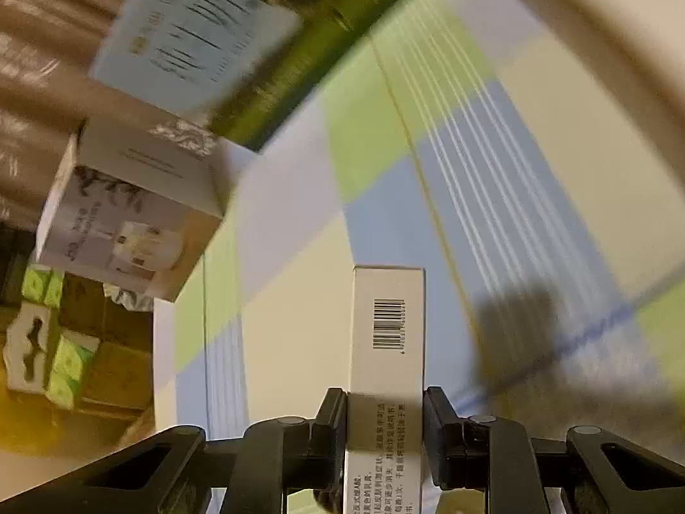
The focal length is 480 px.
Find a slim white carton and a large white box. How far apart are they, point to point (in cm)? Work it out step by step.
Slim white carton: at (388, 353), depth ≈ 13.4 cm
Large white box: at (671, 33), depth ≈ 19.3 cm
Offset across the image ≈ 21.4 cm
Depth offset = 19.3 − 13.4 = 5.9 cm
Straight-line distance = √(offset across the image² + depth offset²) = √(21.4² + 5.9²) = 22.2 cm
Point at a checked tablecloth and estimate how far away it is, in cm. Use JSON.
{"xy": [512, 149], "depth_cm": 25.6}
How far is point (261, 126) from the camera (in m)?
0.448
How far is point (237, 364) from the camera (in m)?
0.405
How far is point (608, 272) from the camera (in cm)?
20.1
